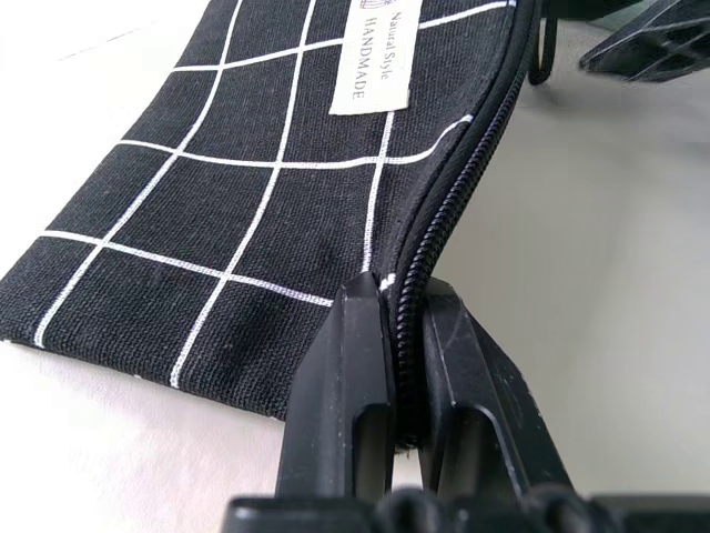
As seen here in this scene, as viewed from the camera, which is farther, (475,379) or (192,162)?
(192,162)

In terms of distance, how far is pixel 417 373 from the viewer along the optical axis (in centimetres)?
7.1

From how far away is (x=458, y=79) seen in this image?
11.3cm

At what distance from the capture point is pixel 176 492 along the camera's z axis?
0.107 metres

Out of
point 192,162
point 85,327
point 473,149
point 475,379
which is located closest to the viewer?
point 475,379

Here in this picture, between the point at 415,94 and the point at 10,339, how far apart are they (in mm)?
127

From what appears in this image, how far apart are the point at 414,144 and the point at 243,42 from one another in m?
0.102

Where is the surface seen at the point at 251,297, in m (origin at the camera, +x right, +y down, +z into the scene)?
(-0.026, 0.007, 0.111)

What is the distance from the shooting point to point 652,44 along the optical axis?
15.5cm

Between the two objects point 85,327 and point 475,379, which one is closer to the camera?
point 475,379

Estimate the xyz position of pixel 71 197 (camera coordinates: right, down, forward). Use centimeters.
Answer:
(-9.3, -2.4, 14.3)

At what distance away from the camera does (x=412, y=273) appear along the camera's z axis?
75mm

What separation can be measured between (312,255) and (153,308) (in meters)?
0.043

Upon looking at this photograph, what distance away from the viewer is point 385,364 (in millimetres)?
64

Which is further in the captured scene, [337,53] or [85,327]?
[337,53]

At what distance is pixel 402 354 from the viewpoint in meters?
0.071

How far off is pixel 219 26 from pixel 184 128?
5.9 cm

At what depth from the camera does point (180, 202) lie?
13.4 cm

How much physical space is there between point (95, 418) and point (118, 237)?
0.164 feet

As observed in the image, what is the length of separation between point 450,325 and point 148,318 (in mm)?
79

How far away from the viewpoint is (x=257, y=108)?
0.153 metres

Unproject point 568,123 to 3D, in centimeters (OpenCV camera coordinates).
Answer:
(8.8, -6.0, 17.8)

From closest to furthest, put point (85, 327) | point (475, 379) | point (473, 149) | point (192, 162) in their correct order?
point (475, 379)
point (473, 149)
point (85, 327)
point (192, 162)
